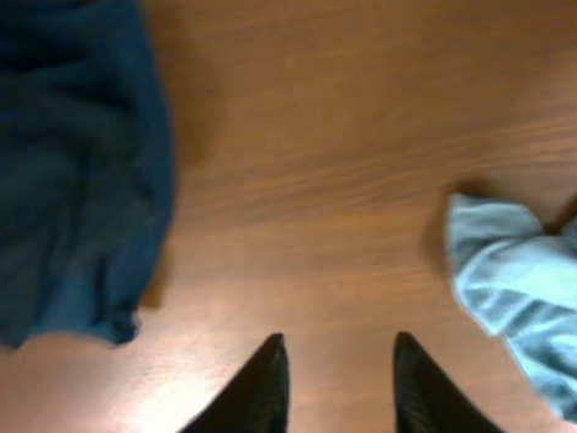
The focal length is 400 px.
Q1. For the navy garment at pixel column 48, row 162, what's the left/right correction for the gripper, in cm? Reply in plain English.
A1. The lateral move that lines the hand up with the navy garment at pixel column 48, row 162 is 19 cm left.

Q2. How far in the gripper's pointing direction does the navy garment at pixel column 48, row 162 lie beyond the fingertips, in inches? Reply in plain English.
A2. The forward offset of the navy garment at pixel column 48, row 162 from the gripper's fingertips along the tool axis is 7 in.

